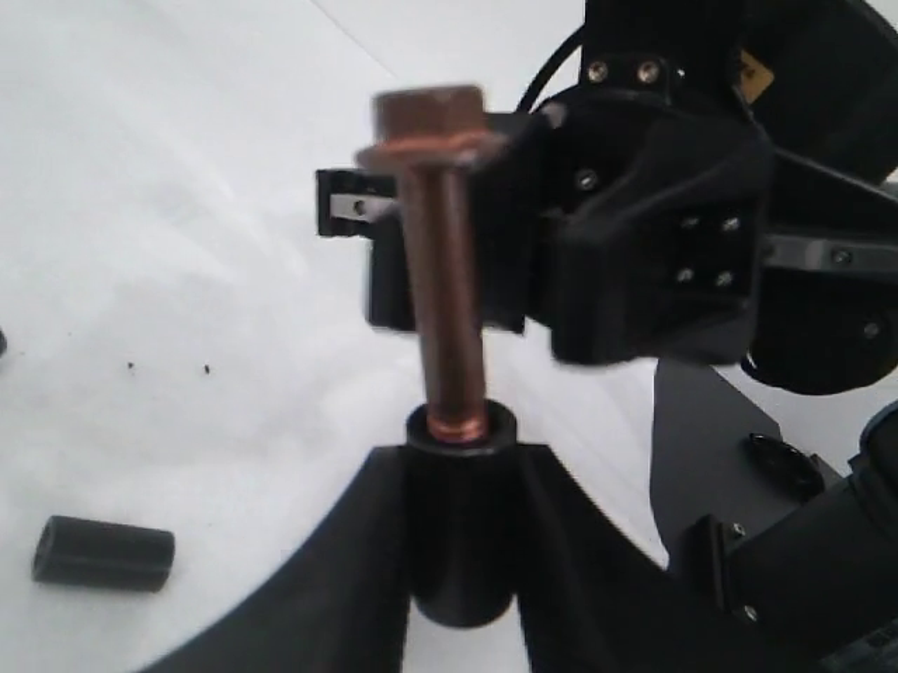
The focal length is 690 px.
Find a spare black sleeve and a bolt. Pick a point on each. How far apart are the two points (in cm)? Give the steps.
Spare black sleeve: at (103, 553), depth ≈ 19.0 cm
Bolt: at (442, 268), depth ≈ 9.1 cm
Offset across the image ≈ 11.8 cm
Depth offset = 19.0 - 9.1 = 9.9 cm
Straight-line distance = √(offset across the image² + depth offset²) = √(11.8² + 9.9²) = 15.4 cm
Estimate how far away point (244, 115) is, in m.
0.454
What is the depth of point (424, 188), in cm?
8.7
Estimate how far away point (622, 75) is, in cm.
16.6
